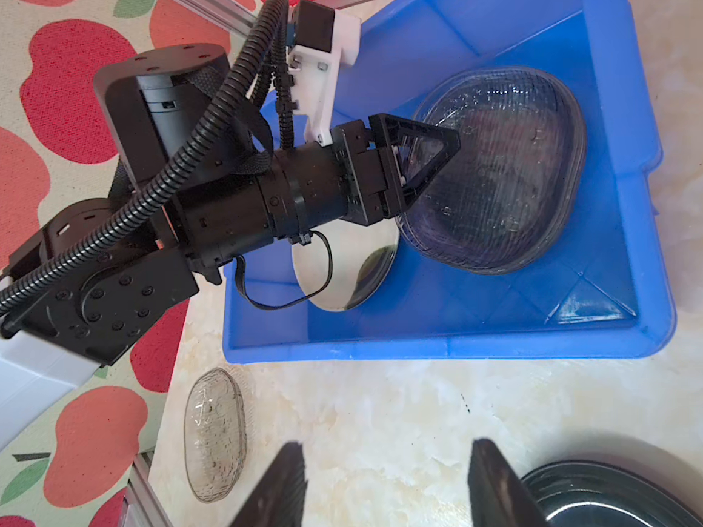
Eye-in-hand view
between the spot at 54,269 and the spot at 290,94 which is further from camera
the spot at 290,94

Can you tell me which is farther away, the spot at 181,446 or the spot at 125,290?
the spot at 181,446

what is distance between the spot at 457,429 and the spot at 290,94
267 millimetres

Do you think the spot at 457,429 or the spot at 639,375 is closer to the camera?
the spot at 639,375

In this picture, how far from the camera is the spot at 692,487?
222 millimetres

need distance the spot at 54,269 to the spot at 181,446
523 millimetres

